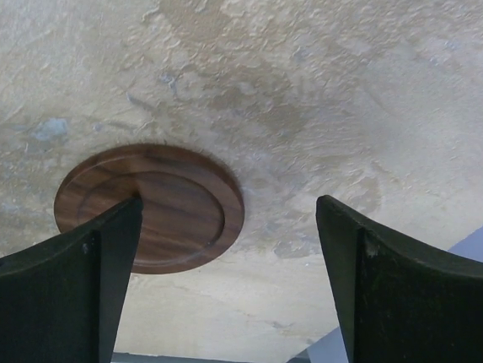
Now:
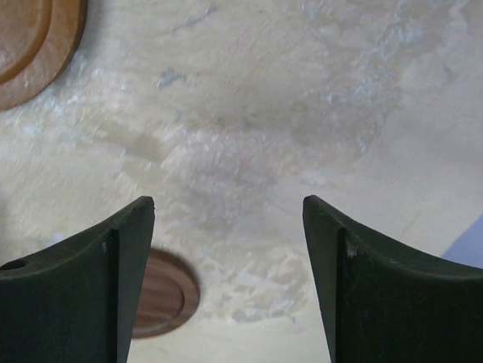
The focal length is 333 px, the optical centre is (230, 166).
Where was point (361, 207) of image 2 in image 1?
[479, 106]
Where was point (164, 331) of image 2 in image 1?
[192, 265]
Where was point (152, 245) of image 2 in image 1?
[190, 145]
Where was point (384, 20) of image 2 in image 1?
out of view
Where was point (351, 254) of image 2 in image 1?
on the gripper
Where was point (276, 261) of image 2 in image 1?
[347, 179]
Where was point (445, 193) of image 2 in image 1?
out of view
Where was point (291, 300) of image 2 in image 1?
hidden
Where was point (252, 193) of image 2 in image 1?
[345, 71]
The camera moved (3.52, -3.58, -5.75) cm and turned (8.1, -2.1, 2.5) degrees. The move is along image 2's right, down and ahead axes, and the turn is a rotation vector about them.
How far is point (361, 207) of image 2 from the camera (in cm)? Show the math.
In image 1: (479, 106)
Lens distortion: small
With the camera's turn undone = (479, 106) rotated by (-8.1, 2.1, -2.5) degrees = (492, 142)
Disparity in x = 492 − 361 = 131 px
Pixels from centre = 492 − 230 = 262 px
Depth = (focal length × move right − pixels from centre × move ahead) ÷ disparity = (333 × 3.52 − 262 × (-5.75)) ÷ 131 = (1172.16 − (-1506.5)) ÷ 131 = 2678.66 ÷ 131 = 20.4 cm
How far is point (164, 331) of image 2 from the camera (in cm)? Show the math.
In image 1: (192, 265)
Lens distortion: small
With the camera's turn undone = (192, 265) rotated by (-8.1, 2.1, -2.5) degrees = (208, 320)
Disparity in x = 208 − 164 = 44 px
Pixels from centre = 208 − 230 = -22 px
Depth = (focal length × move right − pixels from centre × move ahead) ÷ disparity = (333 × 3.52 − (-22) × (-5.75)) ÷ 44 = (1172.16 − 126.5) ÷ 44 = 1045.66 ÷ 44 = 23.8 cm
